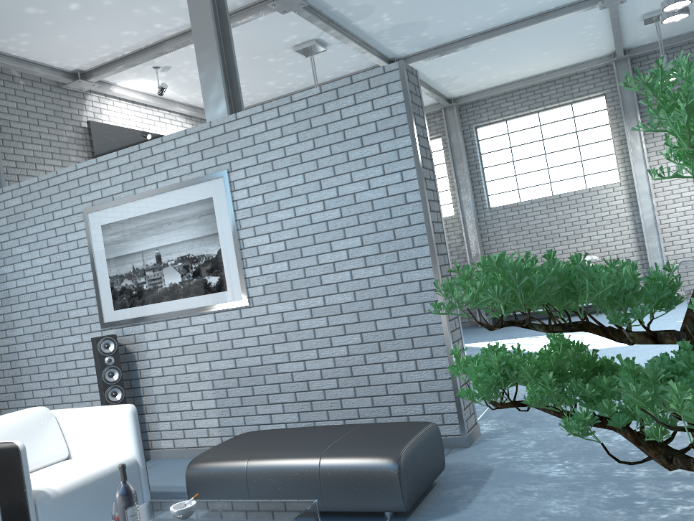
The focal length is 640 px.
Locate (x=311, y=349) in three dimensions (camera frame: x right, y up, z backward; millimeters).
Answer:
(-249, -627, -4461)

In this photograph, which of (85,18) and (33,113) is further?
(33,113)

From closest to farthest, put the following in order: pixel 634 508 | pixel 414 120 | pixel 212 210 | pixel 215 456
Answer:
pixel 634 508 → pixel 215 456 → pixel 414 120 → pixel 212 210

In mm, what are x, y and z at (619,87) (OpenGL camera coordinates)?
(4285, 2708, -10008)

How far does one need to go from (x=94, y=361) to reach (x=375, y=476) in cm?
297

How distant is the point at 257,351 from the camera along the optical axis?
15.3 ft

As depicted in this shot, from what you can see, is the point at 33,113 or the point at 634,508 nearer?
the point at 634,508

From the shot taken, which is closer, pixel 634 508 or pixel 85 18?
pixel 634 508

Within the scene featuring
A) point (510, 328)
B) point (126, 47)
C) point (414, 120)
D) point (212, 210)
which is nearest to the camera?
point (414, 120)

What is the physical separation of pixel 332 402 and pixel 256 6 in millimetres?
4035

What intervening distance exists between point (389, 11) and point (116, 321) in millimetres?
4388

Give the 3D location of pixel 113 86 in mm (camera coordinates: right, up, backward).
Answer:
(-2855, 2126, -7779)

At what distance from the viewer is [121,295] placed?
517 centimetres

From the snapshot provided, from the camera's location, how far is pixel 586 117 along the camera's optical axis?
10618 mm

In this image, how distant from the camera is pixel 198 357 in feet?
16.0

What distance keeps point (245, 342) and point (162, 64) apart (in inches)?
166

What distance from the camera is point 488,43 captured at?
8576 millimetres

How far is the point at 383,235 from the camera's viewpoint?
4193mm

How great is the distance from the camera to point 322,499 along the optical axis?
3096 millimetres

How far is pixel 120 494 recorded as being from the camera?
2362 mm

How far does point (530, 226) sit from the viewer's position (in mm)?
10884

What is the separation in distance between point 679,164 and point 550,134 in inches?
422

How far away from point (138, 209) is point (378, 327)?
222 centimetres
